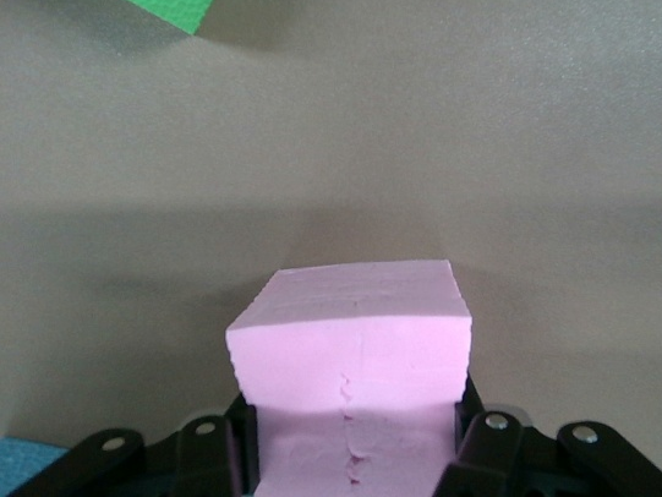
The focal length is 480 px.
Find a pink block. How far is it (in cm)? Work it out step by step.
Pixel: (349, 353)
Opposite edges: (238, 378), (465, 378)
Size in pixels = 465 - 238 = 227 px
Real size: about 5.8 cm
Depth = focal length * real size / size in pixels = 480 * 5.8 / 227 = 12.3 cm
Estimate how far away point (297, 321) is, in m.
0.119
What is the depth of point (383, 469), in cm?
12.4
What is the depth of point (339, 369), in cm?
12.0
